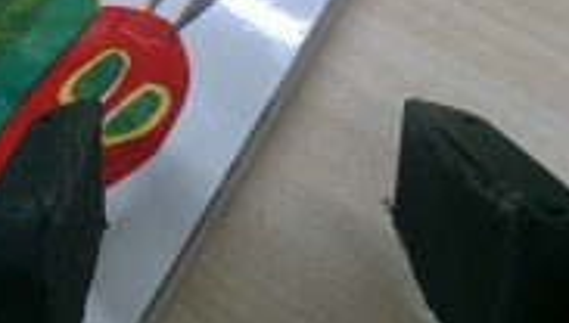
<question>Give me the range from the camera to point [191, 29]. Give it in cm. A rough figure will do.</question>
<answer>13 cm</answer>
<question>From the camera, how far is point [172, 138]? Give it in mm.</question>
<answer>119 mm</answer>
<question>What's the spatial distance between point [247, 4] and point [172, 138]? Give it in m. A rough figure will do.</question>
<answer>0.03 m</answer>
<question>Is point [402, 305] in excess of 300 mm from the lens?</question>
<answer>No</answer>
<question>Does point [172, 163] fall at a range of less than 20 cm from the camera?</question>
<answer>Yes</answer>
